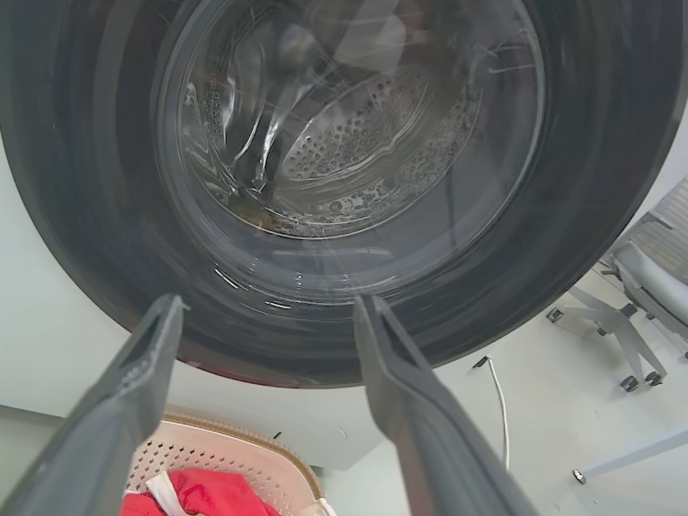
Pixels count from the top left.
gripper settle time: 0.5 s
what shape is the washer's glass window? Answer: The glass window is round.
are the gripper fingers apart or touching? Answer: The gripper fingers are apart.
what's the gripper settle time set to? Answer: The gripper settle time is 0.5 s.
Which of the two, the laundry basket located at (227, 450) or the spot at (621, 298), is further from the camera? Answer: the spot at (621, 298)
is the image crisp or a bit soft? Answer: A bit soft
Tell me: the spot at (152, 453) or the grey office chair located at (686, 249), which is nearer the camera? Answer: the spot at (152, 453)
